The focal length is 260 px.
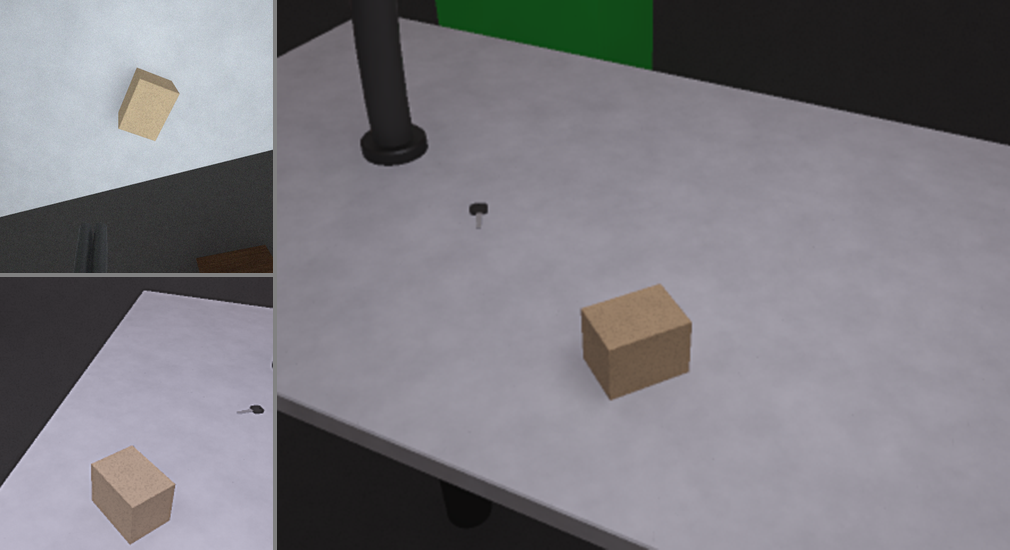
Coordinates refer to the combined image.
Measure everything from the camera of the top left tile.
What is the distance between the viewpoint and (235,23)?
423mm

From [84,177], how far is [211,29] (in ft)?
1.185

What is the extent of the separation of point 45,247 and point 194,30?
1883mm

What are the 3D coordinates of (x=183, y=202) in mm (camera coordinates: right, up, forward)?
(302, -426, 1722)

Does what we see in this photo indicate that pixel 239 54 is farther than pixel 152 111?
Yes

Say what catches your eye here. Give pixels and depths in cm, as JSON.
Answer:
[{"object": "box", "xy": [147, 104], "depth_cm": 40.4}]

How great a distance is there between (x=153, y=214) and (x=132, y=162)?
4.308ft

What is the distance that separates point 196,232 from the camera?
186.0 centimetres

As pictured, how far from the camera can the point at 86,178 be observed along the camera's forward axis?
0.547 m

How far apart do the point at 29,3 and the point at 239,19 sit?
1.059ft

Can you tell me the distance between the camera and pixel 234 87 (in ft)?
1.555

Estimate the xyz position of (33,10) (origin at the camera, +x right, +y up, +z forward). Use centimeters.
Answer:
(-15.8, 19.3, 39.2)

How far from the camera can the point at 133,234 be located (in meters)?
1.835

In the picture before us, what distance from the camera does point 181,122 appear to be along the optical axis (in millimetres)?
499

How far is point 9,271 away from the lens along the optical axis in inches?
77.33

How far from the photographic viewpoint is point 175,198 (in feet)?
5.585
